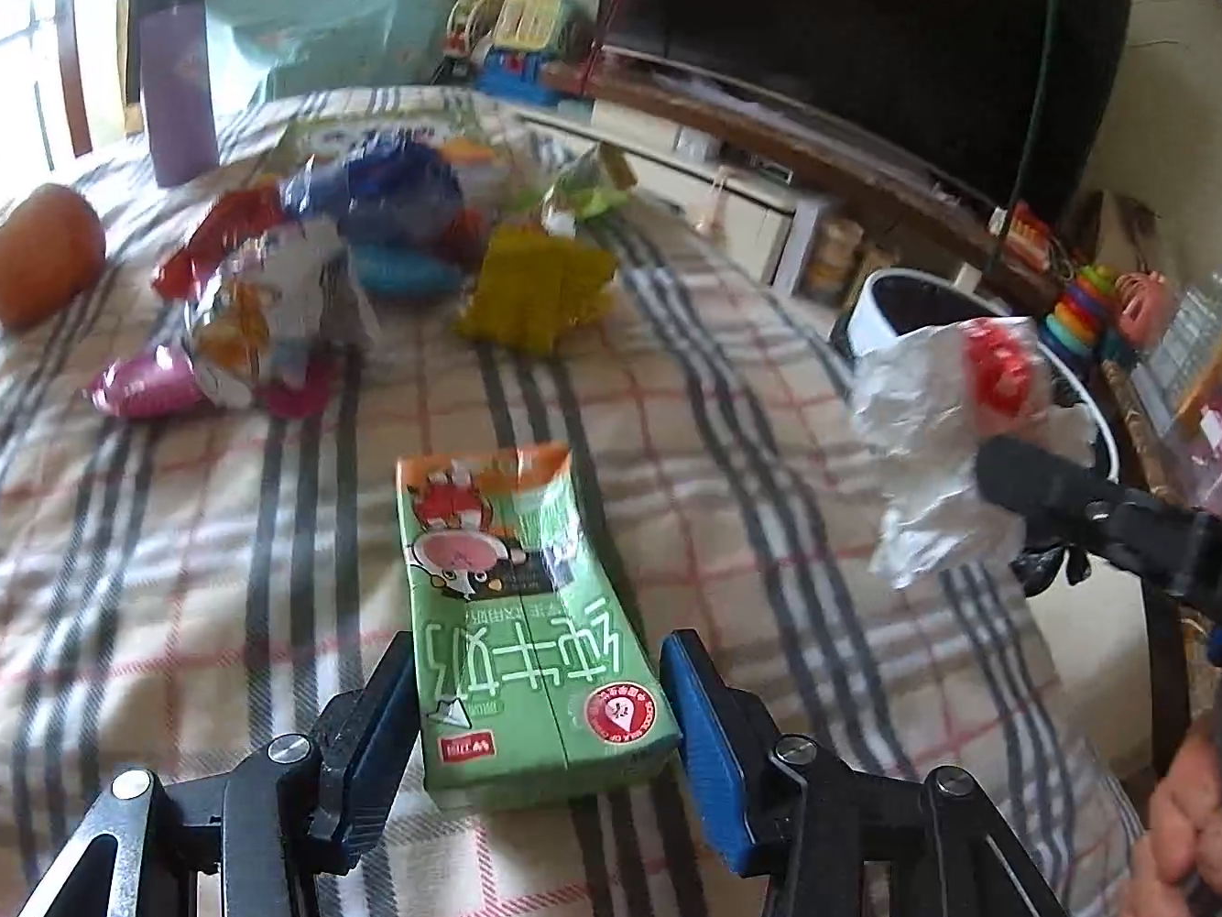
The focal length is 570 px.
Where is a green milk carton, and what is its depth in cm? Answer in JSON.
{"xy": [545, 701], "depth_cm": 10.0}
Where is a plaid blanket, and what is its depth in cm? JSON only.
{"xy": [71, 594], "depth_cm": 13.3}
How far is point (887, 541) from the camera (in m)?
0.15
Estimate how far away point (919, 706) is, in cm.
14.3
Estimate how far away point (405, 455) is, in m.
0.18
